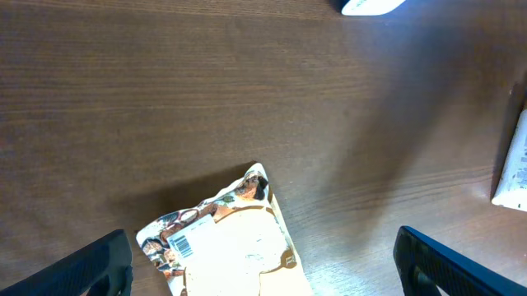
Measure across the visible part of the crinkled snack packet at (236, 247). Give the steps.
Real size ~ 14.3 cm
Edge pixels: (165, 276), (286, 228)
Apparent size = sqrt((286 - 165)**2 + (276 - 228)**2) = 130 px
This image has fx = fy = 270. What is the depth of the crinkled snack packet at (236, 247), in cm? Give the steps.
Depth = focal length * real size / apparent size = 270 * 14.3 / 130 = 29.7 cm
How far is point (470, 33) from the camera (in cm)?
45.6
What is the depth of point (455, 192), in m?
0.455
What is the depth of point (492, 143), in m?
0.485
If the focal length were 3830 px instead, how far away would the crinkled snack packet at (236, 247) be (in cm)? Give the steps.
Depth = focal length * real size / apparent size = 3830 * 14.3 / 130 = 421.3 cm
